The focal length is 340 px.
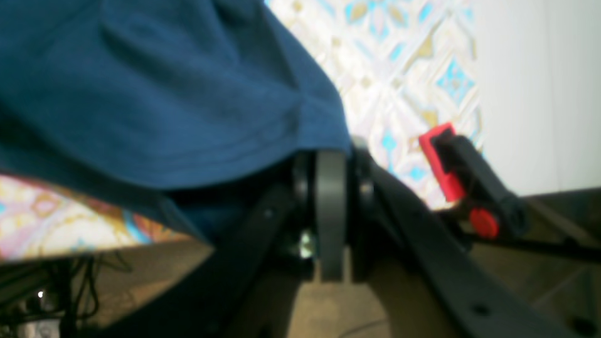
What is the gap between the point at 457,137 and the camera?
0.231 metres

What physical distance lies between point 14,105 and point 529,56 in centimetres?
35.1

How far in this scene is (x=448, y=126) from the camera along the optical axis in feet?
0.815

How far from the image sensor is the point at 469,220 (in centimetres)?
23.9

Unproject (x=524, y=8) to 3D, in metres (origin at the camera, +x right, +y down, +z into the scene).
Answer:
(0.196, -0.141, 0.283)

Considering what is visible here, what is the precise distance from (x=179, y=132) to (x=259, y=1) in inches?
3.28

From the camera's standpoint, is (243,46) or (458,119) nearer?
(243,46)

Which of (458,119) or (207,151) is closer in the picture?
(207,151)

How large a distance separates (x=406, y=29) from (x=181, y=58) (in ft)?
0.539

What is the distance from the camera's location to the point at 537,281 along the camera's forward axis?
1.082m

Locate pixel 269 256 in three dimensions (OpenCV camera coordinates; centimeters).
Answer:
(-0.6, 1.9, 7.4)

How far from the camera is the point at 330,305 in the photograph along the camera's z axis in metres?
1.030

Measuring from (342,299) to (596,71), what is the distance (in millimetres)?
903

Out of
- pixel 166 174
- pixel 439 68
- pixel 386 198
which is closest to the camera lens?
pixel 386 198

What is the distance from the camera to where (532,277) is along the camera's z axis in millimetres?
1078

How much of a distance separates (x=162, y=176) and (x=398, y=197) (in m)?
0.109

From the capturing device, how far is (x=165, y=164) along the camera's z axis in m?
0.159

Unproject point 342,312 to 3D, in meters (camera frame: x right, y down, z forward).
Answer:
(0.131, 0.443, 1.035)

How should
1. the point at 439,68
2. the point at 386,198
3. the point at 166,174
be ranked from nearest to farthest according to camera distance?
the point at 386,198 < the point at 166,174 < the point at 439,68

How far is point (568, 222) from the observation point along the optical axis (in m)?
0.968

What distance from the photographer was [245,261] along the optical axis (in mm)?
70

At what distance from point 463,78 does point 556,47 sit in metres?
0.114
